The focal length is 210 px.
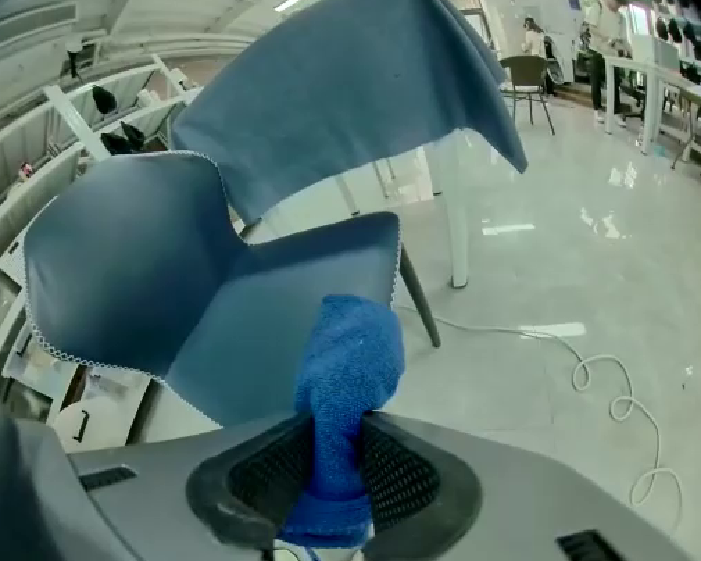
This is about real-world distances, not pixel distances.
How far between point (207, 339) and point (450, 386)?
586mm

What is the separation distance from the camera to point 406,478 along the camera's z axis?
59mm

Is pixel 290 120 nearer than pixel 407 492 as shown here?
No

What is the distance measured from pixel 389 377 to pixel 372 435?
32 mm

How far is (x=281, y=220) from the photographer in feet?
2.122

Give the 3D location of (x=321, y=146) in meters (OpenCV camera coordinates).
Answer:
(-0.060, -0.299, 0.431)

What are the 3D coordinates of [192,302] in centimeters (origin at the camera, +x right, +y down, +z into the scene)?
(-32.0, 3.6, 35.8)

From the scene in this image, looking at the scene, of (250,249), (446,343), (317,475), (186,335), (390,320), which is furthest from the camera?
(446,343)

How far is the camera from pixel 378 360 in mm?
107

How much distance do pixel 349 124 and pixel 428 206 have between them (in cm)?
82.4

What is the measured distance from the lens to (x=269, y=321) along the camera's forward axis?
0.278 m

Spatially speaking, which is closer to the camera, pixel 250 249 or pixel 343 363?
pixel 343 363

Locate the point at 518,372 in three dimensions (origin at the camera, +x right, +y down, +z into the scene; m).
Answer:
(0.452, 0.228, 0.445)

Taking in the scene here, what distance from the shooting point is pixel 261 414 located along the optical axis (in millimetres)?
184

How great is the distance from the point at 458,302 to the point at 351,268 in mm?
520

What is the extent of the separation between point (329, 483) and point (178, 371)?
1.205 ft

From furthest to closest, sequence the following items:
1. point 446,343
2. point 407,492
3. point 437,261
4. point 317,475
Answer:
point 437,261 → point 446,343 → point 317,475 → point 407,492

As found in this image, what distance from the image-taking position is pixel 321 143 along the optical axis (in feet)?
1.396

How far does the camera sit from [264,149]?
0.438m

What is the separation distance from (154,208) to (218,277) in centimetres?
19.6

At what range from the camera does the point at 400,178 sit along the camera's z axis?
1.439 metres

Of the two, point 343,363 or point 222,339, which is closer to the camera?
point 343,363

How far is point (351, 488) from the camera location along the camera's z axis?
77mm
